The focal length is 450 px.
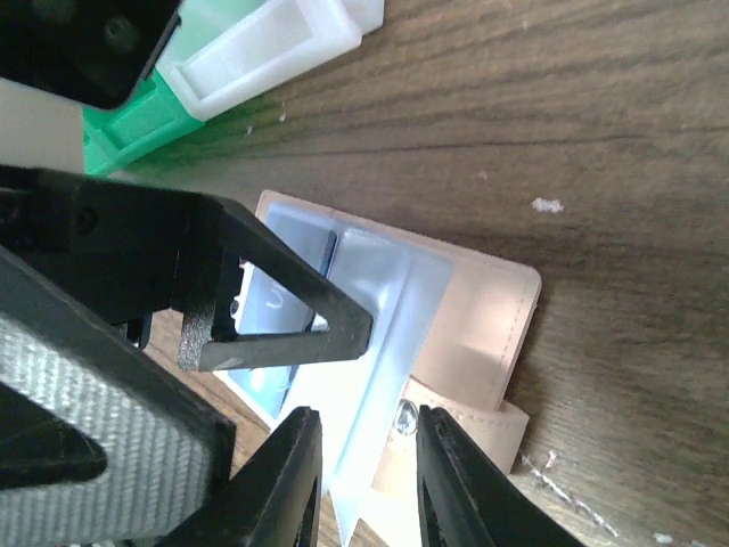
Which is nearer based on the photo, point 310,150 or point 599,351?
point 599,351

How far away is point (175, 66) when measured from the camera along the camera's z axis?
0.224 metres

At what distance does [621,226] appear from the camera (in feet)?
0.392

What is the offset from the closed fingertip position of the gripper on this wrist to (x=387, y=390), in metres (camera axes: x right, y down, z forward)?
(0.006, 0.002, 0.043)

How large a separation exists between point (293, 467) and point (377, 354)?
0.261ft

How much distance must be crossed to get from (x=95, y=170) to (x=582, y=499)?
389 mm

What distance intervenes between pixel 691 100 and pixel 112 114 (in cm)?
32.9

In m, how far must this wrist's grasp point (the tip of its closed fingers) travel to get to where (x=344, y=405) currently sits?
0.060

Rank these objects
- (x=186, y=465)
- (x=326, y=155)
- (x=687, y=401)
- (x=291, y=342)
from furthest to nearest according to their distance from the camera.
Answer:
(x=326, y=155), (x=291, y=342), (x=687, y=401), (x=186, y=465)

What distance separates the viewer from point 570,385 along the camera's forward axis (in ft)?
0.404

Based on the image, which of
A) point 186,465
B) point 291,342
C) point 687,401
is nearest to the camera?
point 186,465

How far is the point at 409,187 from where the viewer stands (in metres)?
0.173

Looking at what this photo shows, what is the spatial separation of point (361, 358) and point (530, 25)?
0.408 ft

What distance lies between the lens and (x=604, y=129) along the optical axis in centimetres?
12.6

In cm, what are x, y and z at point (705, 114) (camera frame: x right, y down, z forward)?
(8.5, -4.0, 10.9)

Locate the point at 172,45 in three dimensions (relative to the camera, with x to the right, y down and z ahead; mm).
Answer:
(-97, -116, 224)

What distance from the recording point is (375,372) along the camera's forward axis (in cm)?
14.6

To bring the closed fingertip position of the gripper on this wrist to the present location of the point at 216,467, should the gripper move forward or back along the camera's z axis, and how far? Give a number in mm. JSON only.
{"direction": "back", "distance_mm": 35}

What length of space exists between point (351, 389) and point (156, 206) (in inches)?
3.47

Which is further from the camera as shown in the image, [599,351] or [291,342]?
[291,342]

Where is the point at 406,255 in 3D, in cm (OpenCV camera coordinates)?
(1.5, -0.6, 14.9)

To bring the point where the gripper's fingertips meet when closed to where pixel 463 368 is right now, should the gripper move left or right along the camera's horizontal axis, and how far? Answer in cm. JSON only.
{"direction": "right", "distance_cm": 2.8}

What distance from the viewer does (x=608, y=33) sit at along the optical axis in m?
0.128

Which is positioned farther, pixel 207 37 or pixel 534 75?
pixel 207 37

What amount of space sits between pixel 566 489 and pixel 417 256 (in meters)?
0.079

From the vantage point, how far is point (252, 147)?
0.260 meters

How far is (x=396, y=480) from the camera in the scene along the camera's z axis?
0.432 feet
